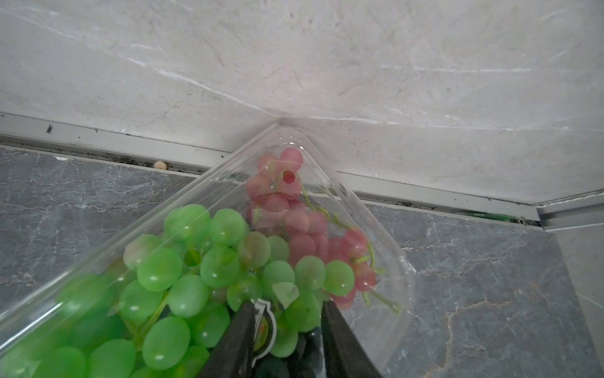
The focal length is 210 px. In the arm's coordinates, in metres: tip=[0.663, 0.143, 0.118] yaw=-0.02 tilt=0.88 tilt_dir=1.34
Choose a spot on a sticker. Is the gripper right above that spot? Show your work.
Sticker: pixel (266, 327)
Where the gripper would land: (264, 296)
Error right in the picture ~ -0.014 m
Error up in the picture ~ -0.003 m
Picture right, in the arm's axes = (cos(yaw), sin(yaw)) = (cos(-0.02), sin(-0.02)) = (1.000, -0.020)
Picture up, in the arm's axes = (-sin(yaw), cos(yaw)) = (0.020, 1.000)
Move = error right * picture right + error up * picture up = -0.014 * (1.000, -0.020) + (-0.003) * (0.020, 1.000) = (-0.014, -0.003) m
New position = tip + move = (0.663, 0.143) + (-0.014, -0.003) = (0.649, 0.140) m
Distance to move = sqrt((-0.014)**2 + (-0.003)**2) = 0.014 m
Lined up (within 0.02 m)? 0.014 < 0.02, so yes
